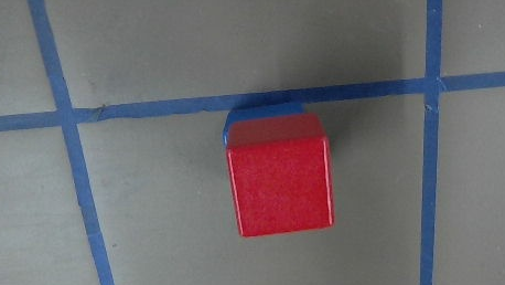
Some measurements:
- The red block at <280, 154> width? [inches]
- 1.9 in
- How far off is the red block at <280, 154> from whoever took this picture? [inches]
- 9.7 in
